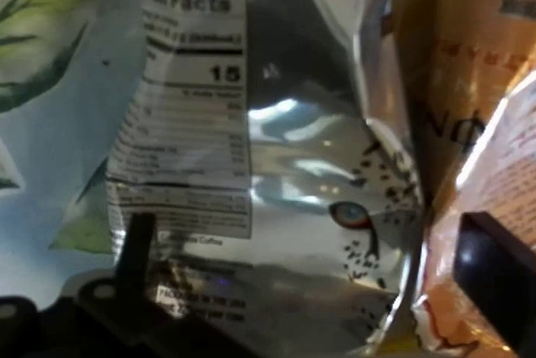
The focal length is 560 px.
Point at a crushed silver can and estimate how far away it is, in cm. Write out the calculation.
Position in the image: (261, 154)
Endpoints: (117, 137), (407, 133)
Apparent size = √((407 - 117)² + (137 - 133)²) = 290 px
Physical size ≈ 7.5 cm
Distance = focal length × physical size / apparent size = 560 × 7.5 / 290 = 14.5 cm
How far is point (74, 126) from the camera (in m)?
0.161
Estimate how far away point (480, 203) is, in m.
0.168
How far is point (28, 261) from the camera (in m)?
0.172
